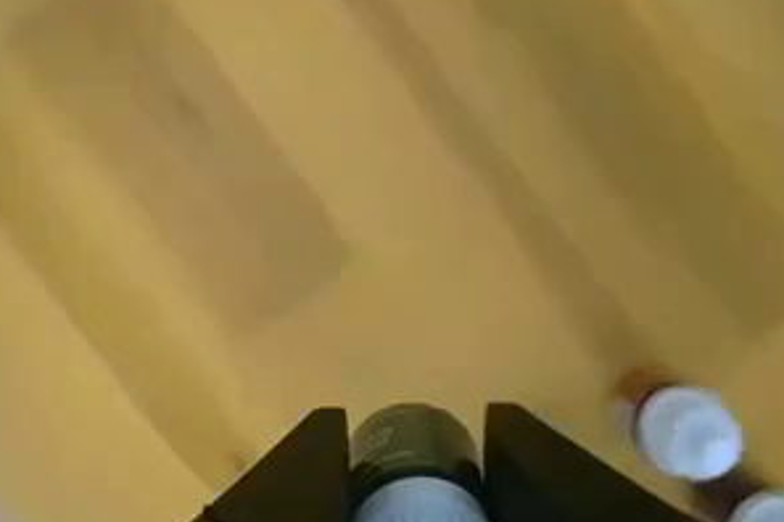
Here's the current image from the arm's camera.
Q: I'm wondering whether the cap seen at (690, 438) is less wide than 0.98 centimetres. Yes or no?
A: No
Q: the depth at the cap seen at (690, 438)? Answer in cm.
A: Its depth is about 16.6 centimetres.
